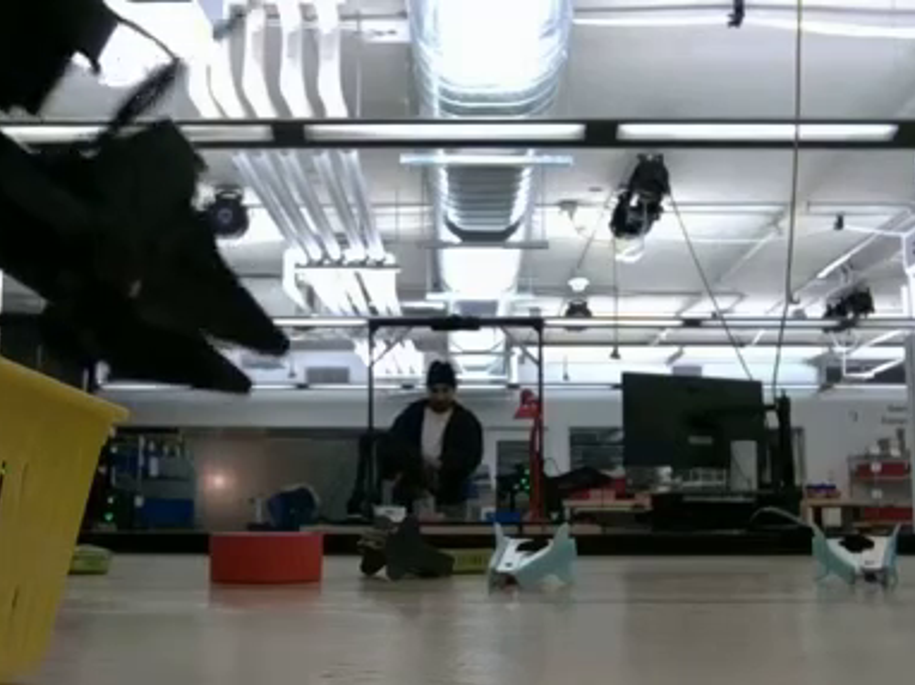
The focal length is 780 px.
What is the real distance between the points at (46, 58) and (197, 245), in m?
0.114
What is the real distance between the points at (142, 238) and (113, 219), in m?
0.027
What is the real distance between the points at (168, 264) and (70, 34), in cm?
12.4
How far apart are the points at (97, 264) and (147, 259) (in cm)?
2.0
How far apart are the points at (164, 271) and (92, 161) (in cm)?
7.3
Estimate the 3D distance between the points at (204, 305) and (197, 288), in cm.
0.9
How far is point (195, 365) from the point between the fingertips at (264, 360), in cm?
4.8
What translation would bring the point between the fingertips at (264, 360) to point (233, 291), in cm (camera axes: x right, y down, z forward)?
-0.2, -2.9, -5.0
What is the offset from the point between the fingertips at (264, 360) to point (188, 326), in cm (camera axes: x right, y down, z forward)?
-5.0, -2.1, 2.5
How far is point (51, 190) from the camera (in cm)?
36.3
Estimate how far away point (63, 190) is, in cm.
36.7
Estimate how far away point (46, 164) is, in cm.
37.0
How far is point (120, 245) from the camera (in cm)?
31.1
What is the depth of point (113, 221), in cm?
30.9
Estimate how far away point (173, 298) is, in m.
0.351
